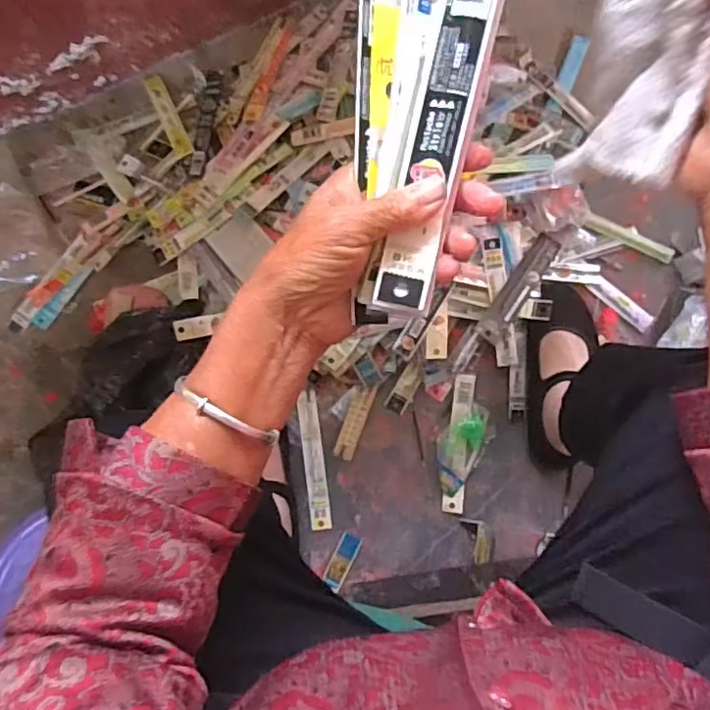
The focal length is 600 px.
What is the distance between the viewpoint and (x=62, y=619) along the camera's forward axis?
0.268 m

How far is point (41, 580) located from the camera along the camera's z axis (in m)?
0.280

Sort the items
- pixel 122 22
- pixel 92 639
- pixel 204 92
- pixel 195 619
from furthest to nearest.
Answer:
pixel 204 92 > pixel 122 22 > pixel 195 619 > pixel 92 639

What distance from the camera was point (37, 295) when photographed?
2.724 feet

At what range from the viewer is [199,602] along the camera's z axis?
0.984 feet

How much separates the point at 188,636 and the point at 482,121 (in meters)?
0.723

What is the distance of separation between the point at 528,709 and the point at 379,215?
0.730 feet

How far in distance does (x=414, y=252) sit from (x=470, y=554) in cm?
56.8

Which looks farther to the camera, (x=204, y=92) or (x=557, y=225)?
(x=204, y=92)

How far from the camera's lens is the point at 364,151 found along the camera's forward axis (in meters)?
0.304

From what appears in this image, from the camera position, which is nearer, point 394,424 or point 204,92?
point 394,424

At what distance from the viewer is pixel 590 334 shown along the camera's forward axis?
2.507 feet

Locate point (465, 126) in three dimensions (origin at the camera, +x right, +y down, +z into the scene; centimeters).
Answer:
(5.3, -11.1, 29.0)

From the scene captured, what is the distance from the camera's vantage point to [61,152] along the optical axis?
865 mm

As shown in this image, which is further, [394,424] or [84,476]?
[394,424]

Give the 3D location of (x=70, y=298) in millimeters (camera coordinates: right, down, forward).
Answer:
(-394, -78, 828)

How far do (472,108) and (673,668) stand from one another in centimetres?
29.2

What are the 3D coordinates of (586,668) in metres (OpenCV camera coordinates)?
(0.102, 0.138, 0.263)

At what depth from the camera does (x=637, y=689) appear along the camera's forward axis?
0.800 ft

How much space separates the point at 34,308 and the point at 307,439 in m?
0.424

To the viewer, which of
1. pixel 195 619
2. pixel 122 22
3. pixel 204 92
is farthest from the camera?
pixel 204 92

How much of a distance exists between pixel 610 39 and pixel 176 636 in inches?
14.98

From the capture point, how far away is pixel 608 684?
25.0 centimetres
